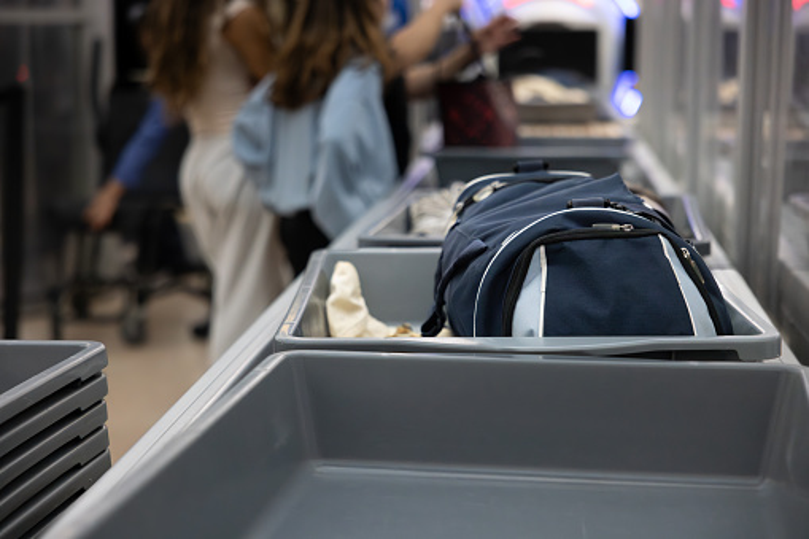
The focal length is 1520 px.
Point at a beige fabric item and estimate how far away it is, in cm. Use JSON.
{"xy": [356, 310], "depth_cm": 167.8}
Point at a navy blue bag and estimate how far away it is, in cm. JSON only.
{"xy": [568, 263], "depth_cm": 141.5}
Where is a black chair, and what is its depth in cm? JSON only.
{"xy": [132, 226], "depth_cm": 443.8}
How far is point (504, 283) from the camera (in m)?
1.464
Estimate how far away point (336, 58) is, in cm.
267.8
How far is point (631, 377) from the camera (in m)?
1.296
